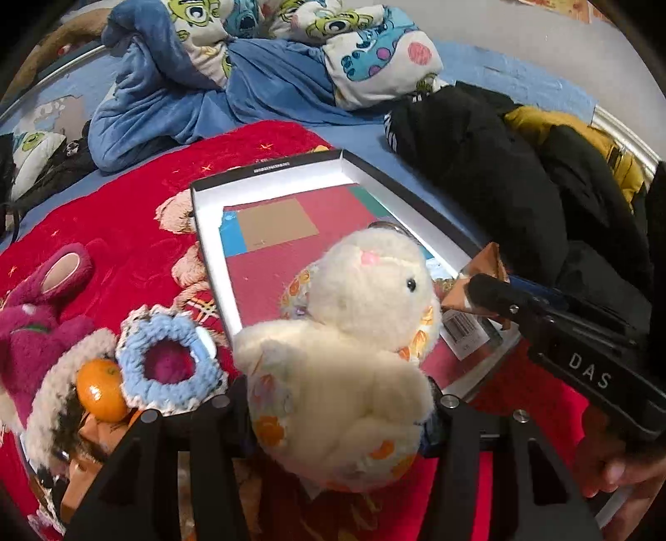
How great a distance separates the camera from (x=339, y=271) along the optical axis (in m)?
0.081

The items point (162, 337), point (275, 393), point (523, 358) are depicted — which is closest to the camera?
point (275, 393)

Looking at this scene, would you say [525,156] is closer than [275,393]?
No

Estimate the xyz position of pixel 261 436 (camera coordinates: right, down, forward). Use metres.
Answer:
(-0.023, 0.047, 0.067)

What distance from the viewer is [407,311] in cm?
8.4

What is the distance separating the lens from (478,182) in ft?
0.831

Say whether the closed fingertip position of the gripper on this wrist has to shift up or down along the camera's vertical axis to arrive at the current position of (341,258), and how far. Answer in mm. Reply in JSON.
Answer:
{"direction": "up", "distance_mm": 44}

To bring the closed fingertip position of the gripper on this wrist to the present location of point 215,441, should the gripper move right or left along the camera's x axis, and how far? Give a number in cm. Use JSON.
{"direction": "left", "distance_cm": 3.3}

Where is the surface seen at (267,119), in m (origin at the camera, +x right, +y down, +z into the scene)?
(-0.164, -0.411, 0.519)

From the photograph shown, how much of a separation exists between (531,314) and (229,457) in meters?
0.134

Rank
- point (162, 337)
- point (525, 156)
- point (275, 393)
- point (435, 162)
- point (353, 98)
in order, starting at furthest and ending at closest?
point (353, 98) > point (435, 162) > point (525, 156) > point (162, 337) > point (275, 393)

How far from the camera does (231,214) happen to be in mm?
254

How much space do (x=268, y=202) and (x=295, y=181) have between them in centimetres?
5.1

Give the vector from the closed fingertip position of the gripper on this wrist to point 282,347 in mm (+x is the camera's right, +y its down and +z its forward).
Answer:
(-15, -16, -57)

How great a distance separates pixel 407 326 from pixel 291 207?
22.3cm

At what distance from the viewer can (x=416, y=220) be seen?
0.256m

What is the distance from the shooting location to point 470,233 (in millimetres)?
299

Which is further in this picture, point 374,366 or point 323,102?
point 323,102

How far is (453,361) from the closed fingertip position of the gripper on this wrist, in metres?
0.097

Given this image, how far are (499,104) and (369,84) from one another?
35.3 cm

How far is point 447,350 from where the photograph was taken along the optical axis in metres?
0.171

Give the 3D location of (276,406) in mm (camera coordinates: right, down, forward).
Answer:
(-17, 35, 67)

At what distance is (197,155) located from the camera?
38.7cm

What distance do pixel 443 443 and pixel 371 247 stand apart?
69 millimetres

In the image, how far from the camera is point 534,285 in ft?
0.440

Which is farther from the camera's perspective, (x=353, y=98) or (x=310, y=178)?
(x=353, y=98)

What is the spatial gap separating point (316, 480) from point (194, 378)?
87 millimetres
